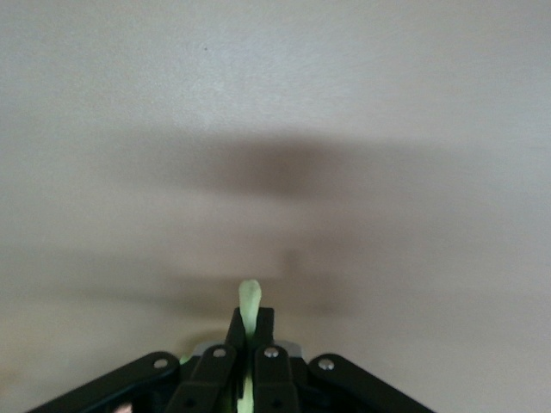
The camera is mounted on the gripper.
1. Give me the depth of point [392, 263].
1) 4.6 inches
2) 7.9 inches
2) 7.9 inches
2. Give me the depth of point [306, 166].
1) 7.3 inches
2) 3.6 inches
3) 5.1 inches
4) 2.5 inches
1) 7.3 inches
3. Give me the depth of point [151, 104].
1) 7.0 inches
2) 3.3 inches
3) 1.5 inches
1) 7.0 inches
4. Give me the depth of point [229, 247].
1) 4.7 inches
2) 7.8 inches
3) 2.8 inches
4) 1.7 inches
2) 7.8 inches
5. Give me the depth of point [523, 318].
1) 17.5 inches
2) 8.3 inches
3) 3.9 inches
2) 8.3 inches
6. Give me the depth of point [467, 69].
1) 3.5 inches
2) 6.8 inches
3) 13.2 inches
2) 6.8 inches
7. From the camera, how far is point [525, 344]?
1) 4.5 inches
2) 15.7 inches
3) 8.4 inches
3) 8.4 inches
